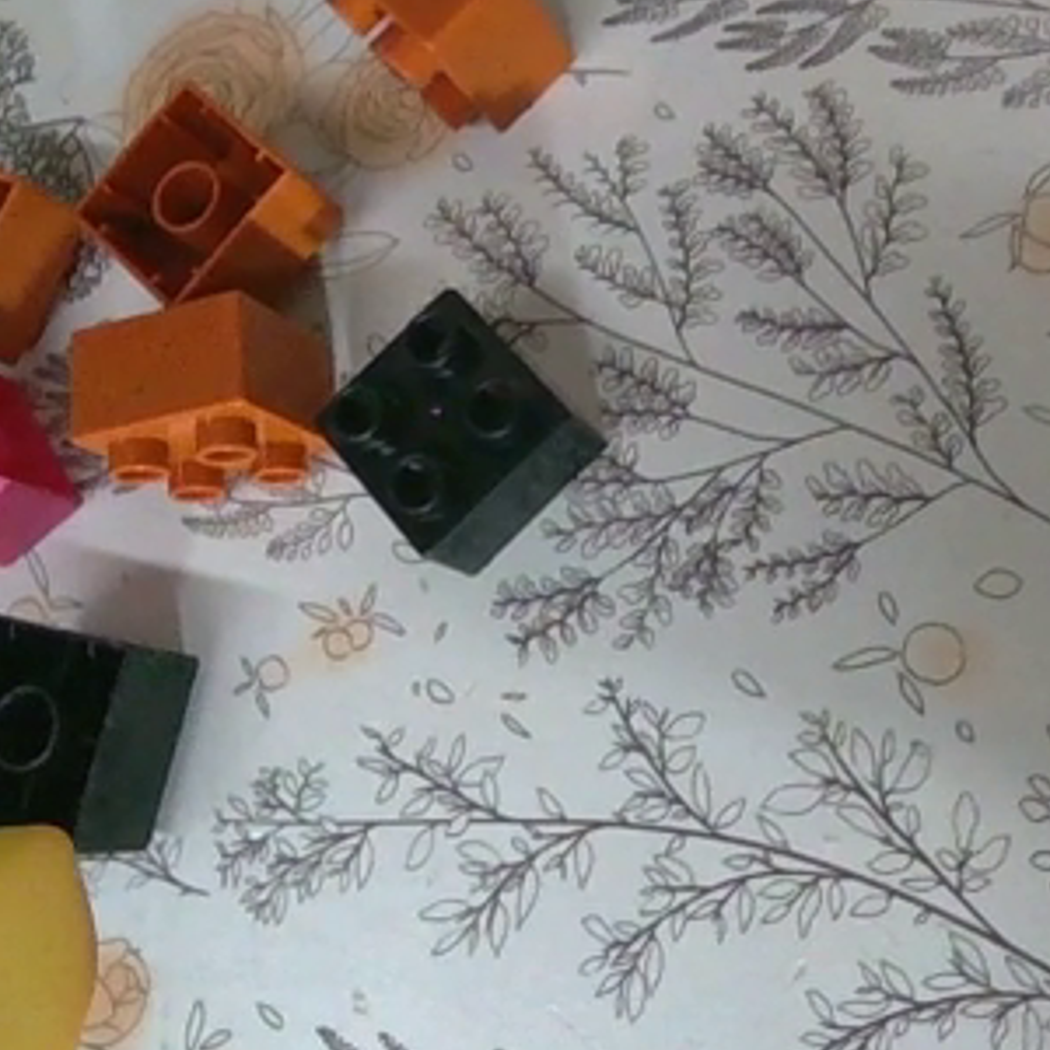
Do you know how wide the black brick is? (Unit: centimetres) Roughly 3.5 cm.
